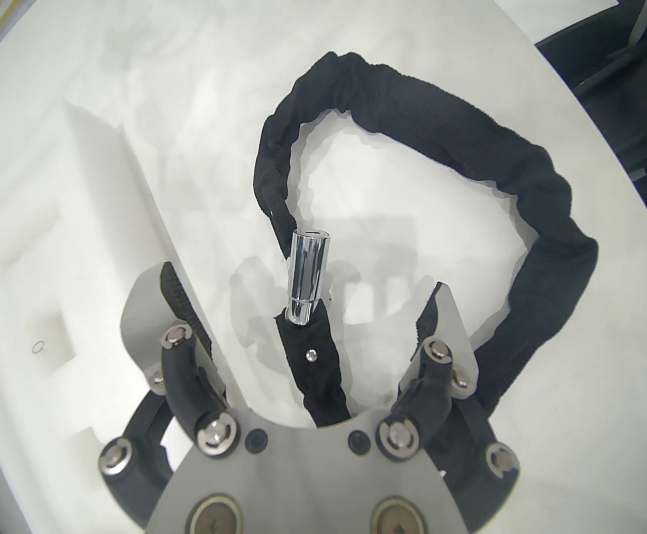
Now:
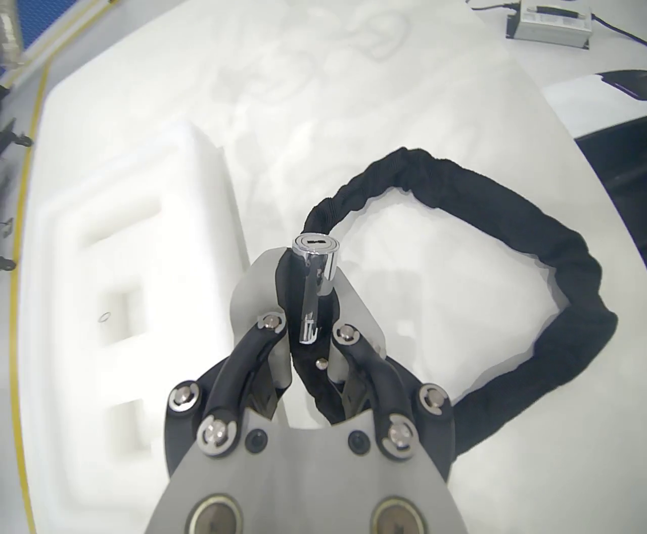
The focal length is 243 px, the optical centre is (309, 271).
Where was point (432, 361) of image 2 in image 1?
[393, 325]
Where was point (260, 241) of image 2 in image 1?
[182, 226]
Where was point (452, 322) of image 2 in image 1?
[409, 276]
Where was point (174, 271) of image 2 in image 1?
[86, 283]
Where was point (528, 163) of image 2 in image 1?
[473, 68]
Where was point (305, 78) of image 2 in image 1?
[199, 19]
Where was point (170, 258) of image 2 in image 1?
[79, 270]
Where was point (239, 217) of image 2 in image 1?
[156, 203]
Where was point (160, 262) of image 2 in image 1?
[71, 276]
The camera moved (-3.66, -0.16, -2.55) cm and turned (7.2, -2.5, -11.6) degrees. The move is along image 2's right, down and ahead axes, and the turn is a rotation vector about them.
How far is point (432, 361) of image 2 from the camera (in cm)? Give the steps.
Same point in image 1: (393, 325)
Lens distortion: small
Corrected for the turn = (393, 325) rotated by (-7.2, 2.5, 11.6) degrees = (392, 377)
Shift in x = 392 - 432 = -40 px
Pixels from centre = 392 - 309 = 83 px
Depth = (focal length × move right - pixels from centre × move ahead) / shift = (243 × (-3.66) - 83 × (-2.55)) / (-40) = (-889.38 - (-211.65)) / (-40) = -677.73 / (-40) = 16.9 cm
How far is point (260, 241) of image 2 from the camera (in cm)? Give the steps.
Same point in image 1: (182, 226)
Lens distortion: small
Corrected for the turn = (182, 226) rotated by (-7.2, 2.5, 11.6) degrees = (206, 235)
Shift in x = 206 - 260 = -54 px
Pixels from centre = 206 - 309 = -103 px
Depth = (focal length × move right - pixels from centre × move ahead) / shift = (243 × (-3.66) - (-103) × (-2.55)) / (-54) = (-889.38 - 262.65) / (-54) = -1152.03 / (-54) = 21.3 cm
